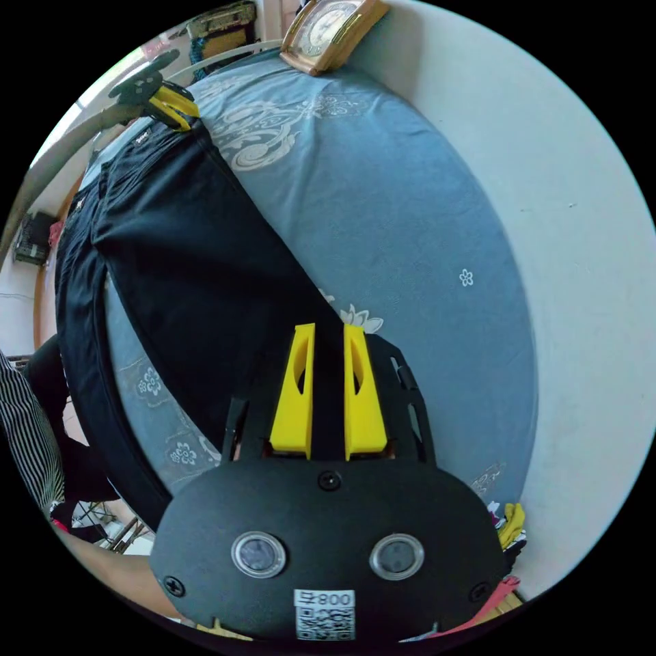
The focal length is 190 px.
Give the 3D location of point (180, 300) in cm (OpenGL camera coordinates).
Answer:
(-19.6, 4.5, -20.3)

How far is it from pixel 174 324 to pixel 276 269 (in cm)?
15.2

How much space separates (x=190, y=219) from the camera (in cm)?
19.9

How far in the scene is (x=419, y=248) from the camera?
232 millimetres

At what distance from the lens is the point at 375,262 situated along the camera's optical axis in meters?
0.23

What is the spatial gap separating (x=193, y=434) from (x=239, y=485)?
27.7 cm

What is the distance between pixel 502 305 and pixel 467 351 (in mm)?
111

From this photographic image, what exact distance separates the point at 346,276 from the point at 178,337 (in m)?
0.23

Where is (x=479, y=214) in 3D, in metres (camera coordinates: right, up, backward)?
(0.255, 0.207, -0.236)

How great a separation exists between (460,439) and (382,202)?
15.01 inches

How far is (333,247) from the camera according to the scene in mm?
228

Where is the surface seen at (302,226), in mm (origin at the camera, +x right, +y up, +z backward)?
(-37, 139, -225)

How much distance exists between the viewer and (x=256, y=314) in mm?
211

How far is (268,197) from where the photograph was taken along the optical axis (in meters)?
0.22

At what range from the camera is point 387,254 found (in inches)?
9.09

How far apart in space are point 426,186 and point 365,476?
14.05 inches

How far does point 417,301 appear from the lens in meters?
0.23

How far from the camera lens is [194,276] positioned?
0.20 metres
